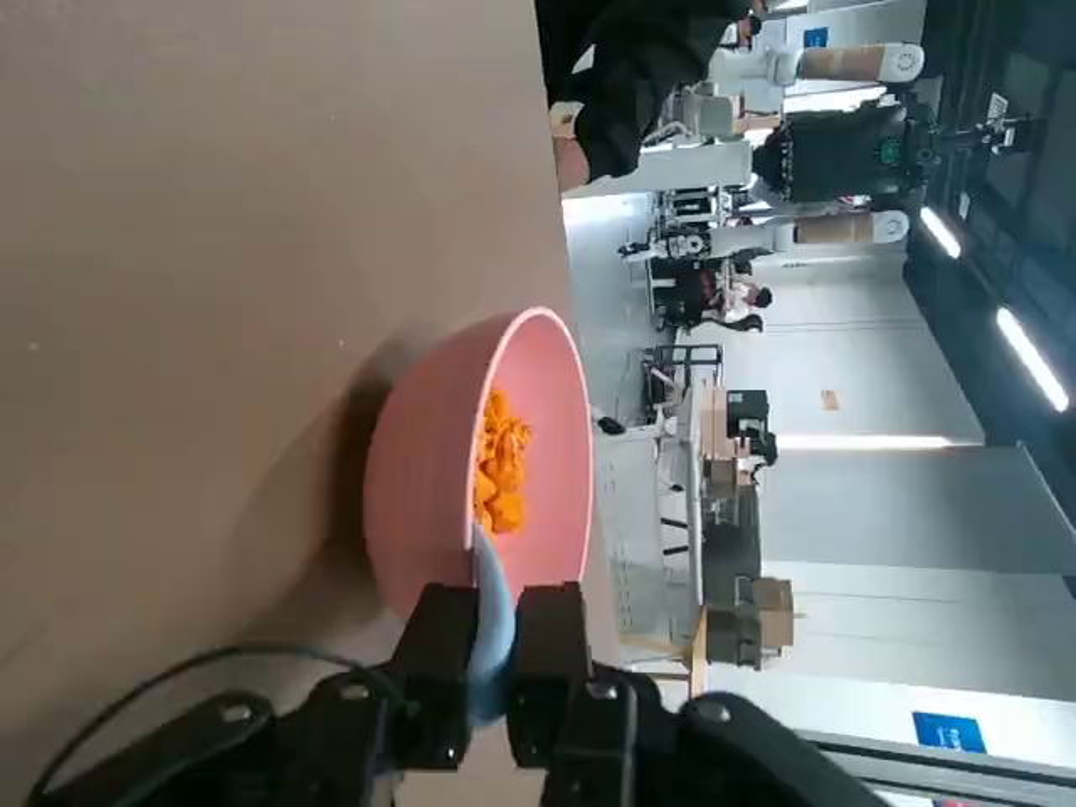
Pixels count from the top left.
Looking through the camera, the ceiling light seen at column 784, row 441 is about 226.3 inches away.
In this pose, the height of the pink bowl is 2.2 inches.
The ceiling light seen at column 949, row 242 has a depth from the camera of 222.4 inches.
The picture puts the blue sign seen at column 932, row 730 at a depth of 131.4 inches.
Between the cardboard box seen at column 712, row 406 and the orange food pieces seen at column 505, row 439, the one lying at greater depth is the cardboard box.
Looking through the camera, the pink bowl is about 7.3 inches away.
